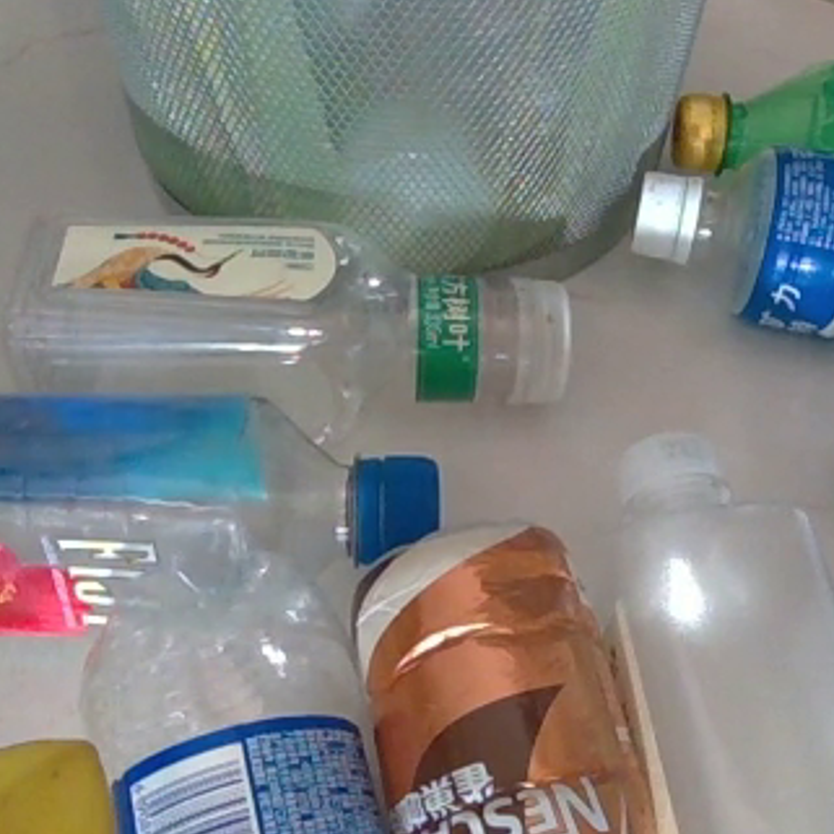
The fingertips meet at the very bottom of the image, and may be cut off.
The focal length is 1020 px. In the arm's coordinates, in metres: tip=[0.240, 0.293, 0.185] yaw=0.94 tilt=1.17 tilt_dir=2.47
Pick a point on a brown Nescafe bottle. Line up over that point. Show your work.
Brown Nescafe bottle: at (518, 811)
Going straight down, the gripper lands: below the picture
Error right in the picture: about 0.003 m
Error up in the picture: about 0.040 m
Picture right, in the arm's axes = (cos(yaw), sin(yaw)) = (cos(0.94), sin(0.94)) = (0.590, 0.808)
Picture up, in the arm's axes = (-sin(yaw), cos(yaw)) = (-0.808, 0.590)
Move = error right * picture right + error up * picture up = 0.003 * (0.590, 0.808) + 0.040 * (-0.808, 0.590) = (-0.031, 0.026) m
Goal = tip + move = (0.240, 0.293) + (-0.031, 0.026) = (0.209, 0.319) m
Length of the move = sqrt((-0.031)^2 + 0.026^2) = 0.040 m
Already lined up (within 0.02 m)? 0.040 >= 0.02, so no
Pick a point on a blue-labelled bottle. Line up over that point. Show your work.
Blue-labelled bottle: at (819, 245)
Going straight down, the gripper lands: below the picture
Error right in the picture: about 0.097 m
Error up in the picture: about 0.232 m
Picture right, in the arm's axes = (cos(yaw), sin(yaw)) = (cos(0.94), sin(0.94)) = (0.590, 0.808)
Picture up, in the arm's axes = (-sin(yaw), cos(yaw)) = (-0.808, 0.590)
Move = error right * picture right + error up * picture up = 0.097 * (0.590, 0.808) + 0.232 * (-0.808, 0.590) = (-0.130, 0.215) m
Goal = tip + move = (0.240, 0.293) + (-0.130, 0.215) = (0.110, 0.508) m
Length of the move = sqrt((-0.130)^2 + 0.215^2) = 0.251 m
Already lined up (within 0.02 m)? 0.251 >= 0.02, so no
